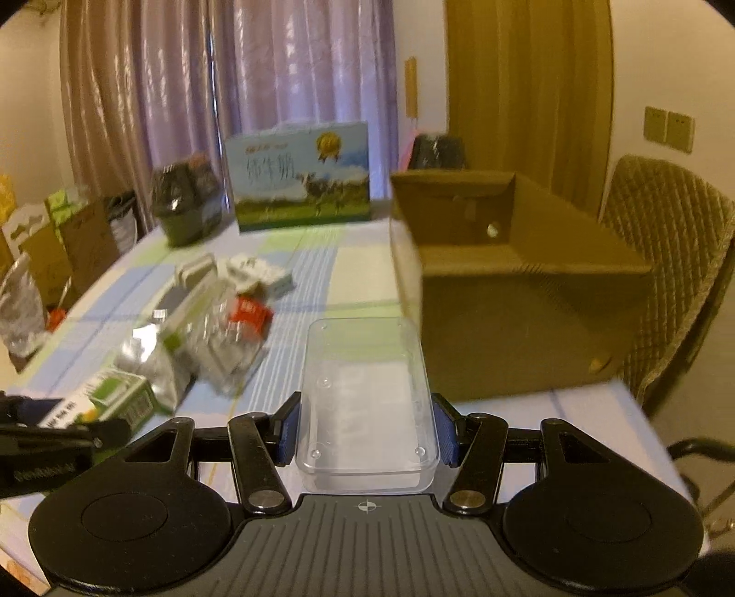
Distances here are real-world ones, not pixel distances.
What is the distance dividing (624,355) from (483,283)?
0.614 ft

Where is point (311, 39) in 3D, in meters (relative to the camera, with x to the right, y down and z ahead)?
(-0.237, -1.216, 1.133)

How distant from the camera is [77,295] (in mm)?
955

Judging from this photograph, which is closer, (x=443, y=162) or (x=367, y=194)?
(x=443, y=162)

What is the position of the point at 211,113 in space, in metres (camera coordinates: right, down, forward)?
(-0.703, -0.928, 1.256)

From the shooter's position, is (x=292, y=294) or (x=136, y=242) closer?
(x=292, y=294)

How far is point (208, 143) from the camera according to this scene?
1.33m

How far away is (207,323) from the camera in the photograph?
320 millimetres

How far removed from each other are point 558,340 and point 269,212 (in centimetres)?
56.9

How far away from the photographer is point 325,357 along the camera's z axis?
151 mm

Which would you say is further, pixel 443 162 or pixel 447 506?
pixel 443 162

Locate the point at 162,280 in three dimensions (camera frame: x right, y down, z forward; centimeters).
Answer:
(-35.2, -6.3, 52.2)

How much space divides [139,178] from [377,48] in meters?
1.29

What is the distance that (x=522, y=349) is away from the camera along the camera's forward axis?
0.831 ft

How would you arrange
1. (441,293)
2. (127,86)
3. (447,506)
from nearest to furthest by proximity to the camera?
(447,506) → (441,293) → (127,86)

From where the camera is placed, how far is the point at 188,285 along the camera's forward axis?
1.395 ft

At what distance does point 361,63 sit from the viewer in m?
1.20

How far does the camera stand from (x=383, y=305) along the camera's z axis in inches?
16.87

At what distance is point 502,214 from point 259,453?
0.55 metres

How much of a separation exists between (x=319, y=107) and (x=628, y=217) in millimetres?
1280

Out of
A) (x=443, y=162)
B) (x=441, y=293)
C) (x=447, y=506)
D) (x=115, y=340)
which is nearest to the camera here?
(x=447, y=506)

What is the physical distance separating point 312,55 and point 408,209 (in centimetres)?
121.9

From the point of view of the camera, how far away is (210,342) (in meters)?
0.30
